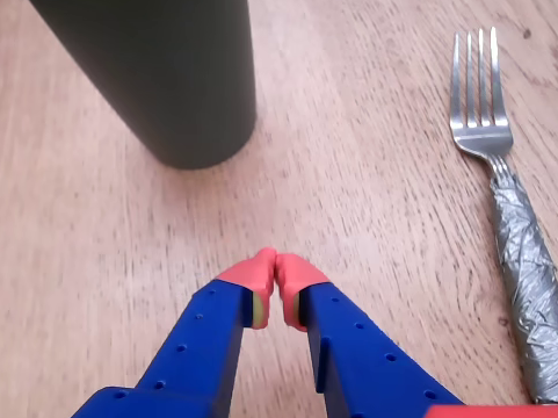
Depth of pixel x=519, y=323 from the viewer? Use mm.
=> 243 millimeters.
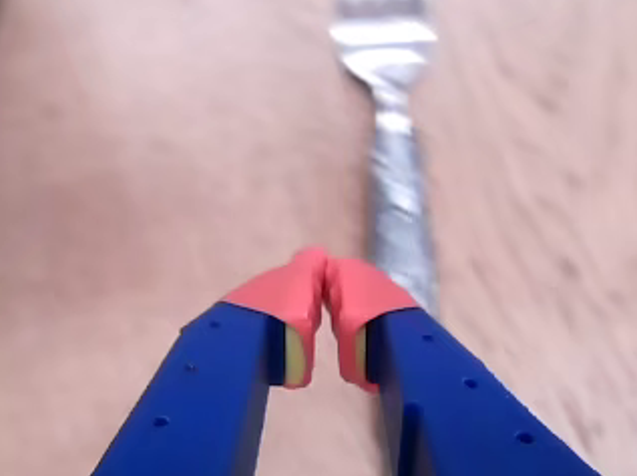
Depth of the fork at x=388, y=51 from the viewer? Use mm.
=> 337 millimeters.
